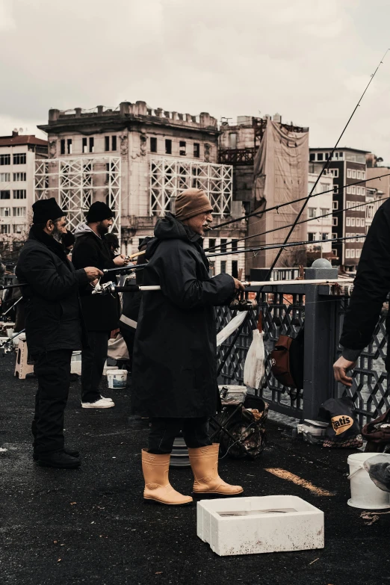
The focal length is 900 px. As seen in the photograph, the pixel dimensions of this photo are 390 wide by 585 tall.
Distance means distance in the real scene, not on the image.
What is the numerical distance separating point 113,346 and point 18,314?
191 inches

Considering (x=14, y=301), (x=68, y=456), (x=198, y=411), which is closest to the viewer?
(x=198, y=411)

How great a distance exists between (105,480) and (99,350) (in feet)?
9.33

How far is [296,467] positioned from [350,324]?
2277 mm

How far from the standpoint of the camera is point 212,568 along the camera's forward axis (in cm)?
402

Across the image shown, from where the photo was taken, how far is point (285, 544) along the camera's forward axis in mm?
4242

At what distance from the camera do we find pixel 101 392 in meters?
9.75

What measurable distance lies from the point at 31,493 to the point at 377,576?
7.60ft

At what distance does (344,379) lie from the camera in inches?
165

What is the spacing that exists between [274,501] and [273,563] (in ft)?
1.78

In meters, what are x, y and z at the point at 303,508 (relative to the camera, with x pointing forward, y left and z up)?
(4.50, -0.55, -1.08)

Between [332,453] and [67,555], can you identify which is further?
[332,453]

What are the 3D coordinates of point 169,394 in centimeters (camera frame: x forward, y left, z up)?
(495, 14, -56)

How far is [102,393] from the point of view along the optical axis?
31.8 feet

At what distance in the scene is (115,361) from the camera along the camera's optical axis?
1209 cm

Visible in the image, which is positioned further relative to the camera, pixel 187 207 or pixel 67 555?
pixel 187 207

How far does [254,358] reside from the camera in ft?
24.1

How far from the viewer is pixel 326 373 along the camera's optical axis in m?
7.20

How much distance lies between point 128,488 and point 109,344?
567cm

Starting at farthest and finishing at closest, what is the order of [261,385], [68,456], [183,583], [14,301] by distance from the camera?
[14,301], [261,385], [68,456], [183,583]

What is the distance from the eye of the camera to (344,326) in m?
4.11

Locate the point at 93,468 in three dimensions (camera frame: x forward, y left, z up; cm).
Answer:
(605, 69, -118)

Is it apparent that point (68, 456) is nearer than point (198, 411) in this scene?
No
